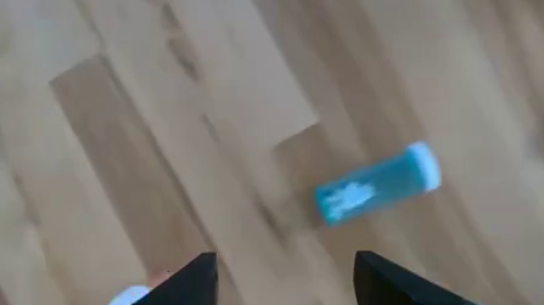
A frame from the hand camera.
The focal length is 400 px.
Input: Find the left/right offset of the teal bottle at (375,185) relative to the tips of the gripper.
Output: That's 5.6 cm right.
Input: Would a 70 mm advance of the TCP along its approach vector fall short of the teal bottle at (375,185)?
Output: Yes
